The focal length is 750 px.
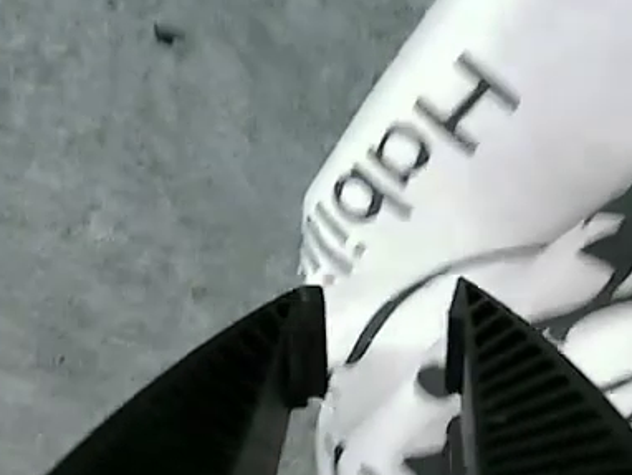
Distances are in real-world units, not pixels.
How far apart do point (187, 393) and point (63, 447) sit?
148mm

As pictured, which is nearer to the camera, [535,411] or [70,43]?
[535,411]

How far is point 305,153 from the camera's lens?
0.199 meters

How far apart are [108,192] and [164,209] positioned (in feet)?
0.052

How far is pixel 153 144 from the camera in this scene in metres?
0.202

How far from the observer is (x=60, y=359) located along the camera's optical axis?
0.735 feet

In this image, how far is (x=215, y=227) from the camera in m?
0.208

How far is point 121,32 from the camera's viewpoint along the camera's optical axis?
19.3 centimetres

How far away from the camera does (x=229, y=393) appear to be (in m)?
0.105

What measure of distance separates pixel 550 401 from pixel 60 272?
156 mm

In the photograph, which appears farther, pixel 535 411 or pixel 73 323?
pixel 73 323

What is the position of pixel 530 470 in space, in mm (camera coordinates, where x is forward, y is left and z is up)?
(87, -24, -26)

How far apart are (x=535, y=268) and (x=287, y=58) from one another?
0.082 metres

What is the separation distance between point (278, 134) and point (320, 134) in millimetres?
11

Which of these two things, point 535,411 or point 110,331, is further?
point 110,331

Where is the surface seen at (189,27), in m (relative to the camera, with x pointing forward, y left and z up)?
(0.191, 0.032, 0.054)

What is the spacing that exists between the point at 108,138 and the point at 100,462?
12.7 centimetres

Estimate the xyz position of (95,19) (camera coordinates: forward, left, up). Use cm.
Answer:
(19.3, 5.7, 5.6)

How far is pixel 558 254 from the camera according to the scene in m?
0.184

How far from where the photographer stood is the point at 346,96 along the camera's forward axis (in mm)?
194

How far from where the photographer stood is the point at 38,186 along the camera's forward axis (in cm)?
20.9
